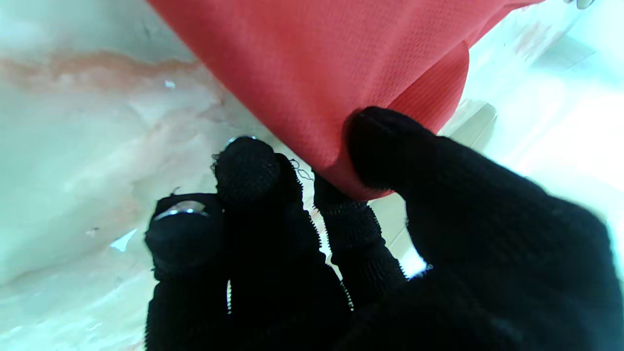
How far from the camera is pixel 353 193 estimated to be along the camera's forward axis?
106mm

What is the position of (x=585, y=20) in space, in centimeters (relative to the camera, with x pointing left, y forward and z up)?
(-57.1, 54.7, 32.7)

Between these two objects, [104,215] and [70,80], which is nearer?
[70,80]

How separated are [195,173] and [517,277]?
0.454ft

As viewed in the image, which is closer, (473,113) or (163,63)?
(163,63)

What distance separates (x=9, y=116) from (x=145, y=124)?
36mm

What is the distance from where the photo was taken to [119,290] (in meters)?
0.171

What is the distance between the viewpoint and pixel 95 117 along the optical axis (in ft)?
0.300

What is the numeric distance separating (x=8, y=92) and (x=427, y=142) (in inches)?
4.62

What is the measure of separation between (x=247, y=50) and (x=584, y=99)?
704 mm

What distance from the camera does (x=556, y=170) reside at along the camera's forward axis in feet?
1.558

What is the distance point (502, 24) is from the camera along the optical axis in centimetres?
28.6

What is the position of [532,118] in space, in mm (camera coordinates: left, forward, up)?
(-426, 517, 110)

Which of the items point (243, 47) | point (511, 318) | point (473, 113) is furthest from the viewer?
point (473, 113)

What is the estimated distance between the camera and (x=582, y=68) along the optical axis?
0.528m

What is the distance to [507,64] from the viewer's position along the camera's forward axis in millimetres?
410

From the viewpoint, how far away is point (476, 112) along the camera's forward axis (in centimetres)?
51.0

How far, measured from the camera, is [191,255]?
7.7 centimetres

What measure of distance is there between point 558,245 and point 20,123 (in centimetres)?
14.1

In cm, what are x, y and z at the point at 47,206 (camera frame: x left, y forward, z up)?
(10.4, 10.2, -1.2)

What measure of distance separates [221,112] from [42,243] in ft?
0.309

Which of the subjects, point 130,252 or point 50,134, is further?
point 130,252

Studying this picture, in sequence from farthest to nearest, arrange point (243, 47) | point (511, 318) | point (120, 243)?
1. point (120, 243)
2. point (243, 47)
3. point (511, 318)
